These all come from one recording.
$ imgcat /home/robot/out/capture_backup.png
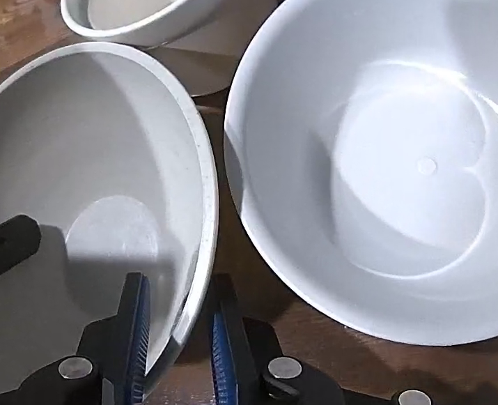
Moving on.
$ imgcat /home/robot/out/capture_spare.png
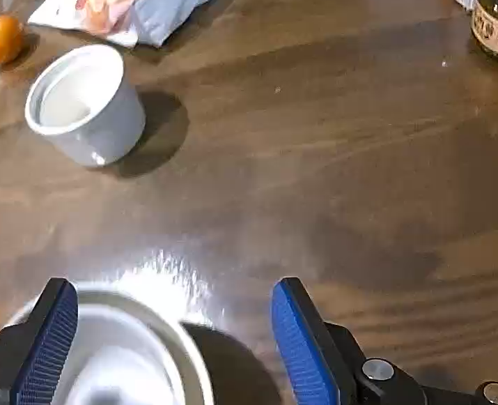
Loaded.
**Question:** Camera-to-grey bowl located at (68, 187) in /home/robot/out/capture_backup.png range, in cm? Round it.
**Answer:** Maybe 18 centimeters.

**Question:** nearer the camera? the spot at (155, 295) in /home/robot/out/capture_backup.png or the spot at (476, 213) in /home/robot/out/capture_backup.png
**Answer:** Should be the spot at (476, 213) in /home/robot/out/capture_backup.png.

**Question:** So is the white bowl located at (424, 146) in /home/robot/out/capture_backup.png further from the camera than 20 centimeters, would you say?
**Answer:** No.

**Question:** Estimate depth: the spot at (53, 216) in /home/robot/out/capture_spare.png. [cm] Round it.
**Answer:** The camera is 32 centimeters from the spot at (53, 216) in /home/robot/out/capture_spare.png.

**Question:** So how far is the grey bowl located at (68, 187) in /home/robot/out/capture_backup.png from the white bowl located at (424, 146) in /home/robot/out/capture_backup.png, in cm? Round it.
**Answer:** It's about 15 centimeters.

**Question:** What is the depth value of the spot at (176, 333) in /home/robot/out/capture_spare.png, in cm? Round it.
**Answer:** I'd say 20 centimeters.

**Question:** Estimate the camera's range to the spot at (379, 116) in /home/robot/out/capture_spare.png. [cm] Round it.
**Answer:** It's roughly 30 centimeters from the lens.

